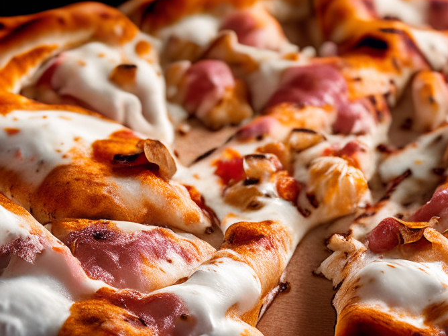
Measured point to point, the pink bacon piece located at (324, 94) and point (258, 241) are nine centimetres apart.
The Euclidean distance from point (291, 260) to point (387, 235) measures four centimetres.
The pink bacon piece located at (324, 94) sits thirty-four centimetres from the camera.
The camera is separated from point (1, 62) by thirty-two centimetres.
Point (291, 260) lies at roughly twenty-nine centimetres from the camera.
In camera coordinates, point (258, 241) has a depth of twenty-seven centimetres.
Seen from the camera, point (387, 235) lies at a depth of twenty-seven centimetres.
